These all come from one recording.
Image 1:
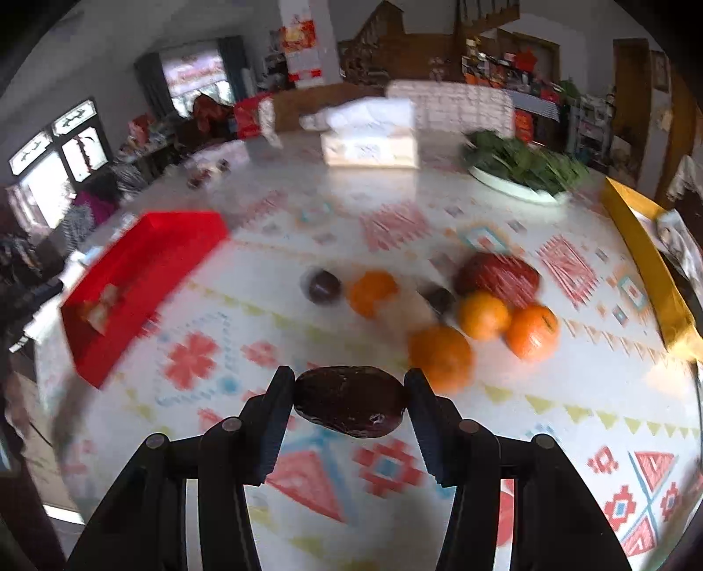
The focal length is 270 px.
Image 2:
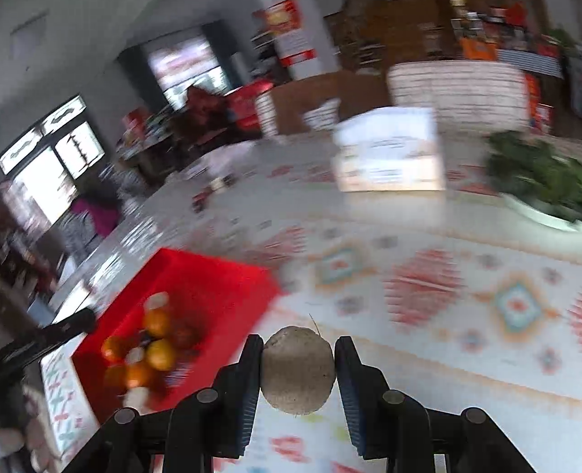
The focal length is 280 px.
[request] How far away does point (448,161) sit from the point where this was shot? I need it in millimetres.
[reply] Depth: 377 millimetres.
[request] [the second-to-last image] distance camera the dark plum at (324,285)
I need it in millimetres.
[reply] It's 187 millimetres away.
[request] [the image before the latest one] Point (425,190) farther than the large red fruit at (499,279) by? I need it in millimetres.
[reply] Something like 176 millimetres.
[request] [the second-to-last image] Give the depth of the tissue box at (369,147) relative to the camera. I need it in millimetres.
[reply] Roughly 343 millimetres from the viewpoint.
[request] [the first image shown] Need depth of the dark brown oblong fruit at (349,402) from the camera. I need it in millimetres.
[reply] 95 millimetres from the camera.
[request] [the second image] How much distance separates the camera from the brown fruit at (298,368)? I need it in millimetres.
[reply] Estimated at 92 millimetres.
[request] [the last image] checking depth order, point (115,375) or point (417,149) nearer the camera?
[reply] Point (115,375) sits closer.
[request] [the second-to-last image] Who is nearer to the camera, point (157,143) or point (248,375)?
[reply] The nearer one is point (248,375).
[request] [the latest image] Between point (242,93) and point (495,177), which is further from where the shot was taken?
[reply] Point (242,93), by depth.
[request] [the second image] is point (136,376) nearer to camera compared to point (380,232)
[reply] Yes.
